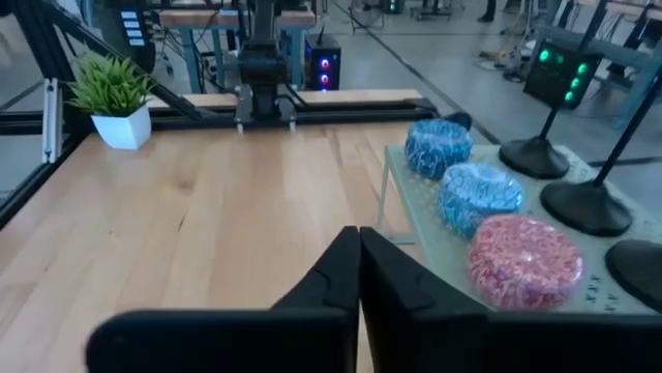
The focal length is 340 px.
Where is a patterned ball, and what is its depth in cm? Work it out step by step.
Position in the image: (481, 193)
Opposite edges: (441, 212), (509, 175)
Size in pixels = sqrt((509 - 441)^2 + (212 - 175)^2) = 77 px
Physical size: about 6.3 cm
Distance = focal length * physical size / size in pixels = 340 * 6.3 / 77 = 27.8 cm
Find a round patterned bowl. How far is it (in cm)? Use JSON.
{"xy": [524, 259], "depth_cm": 19.9}
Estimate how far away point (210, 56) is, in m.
3.287
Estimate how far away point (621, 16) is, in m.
2.814
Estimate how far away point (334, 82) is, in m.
2.720
